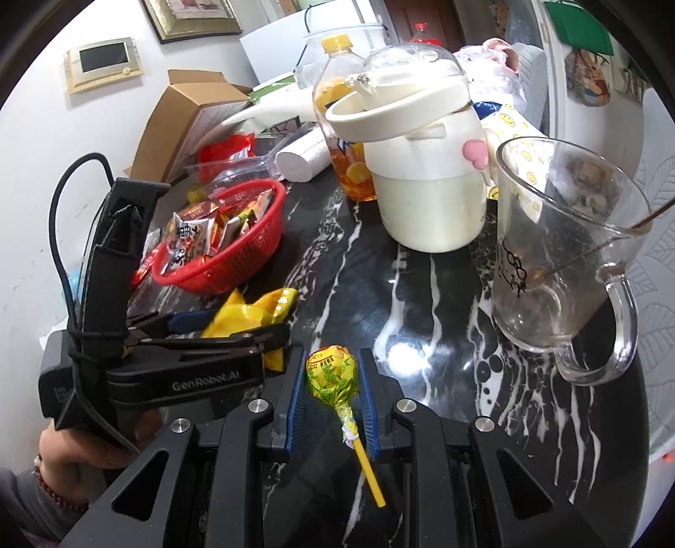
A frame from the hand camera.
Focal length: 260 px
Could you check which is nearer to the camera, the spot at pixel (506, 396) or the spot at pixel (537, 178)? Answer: the spot at pixel (537, 178)
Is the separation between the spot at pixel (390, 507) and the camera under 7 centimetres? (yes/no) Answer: no
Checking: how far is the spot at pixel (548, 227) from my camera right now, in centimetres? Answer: roughly 7.1 centimetres
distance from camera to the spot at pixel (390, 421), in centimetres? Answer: roughly 7.4 centimetres
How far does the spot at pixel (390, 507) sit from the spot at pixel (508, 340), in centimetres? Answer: roughly 12.7 centimetres
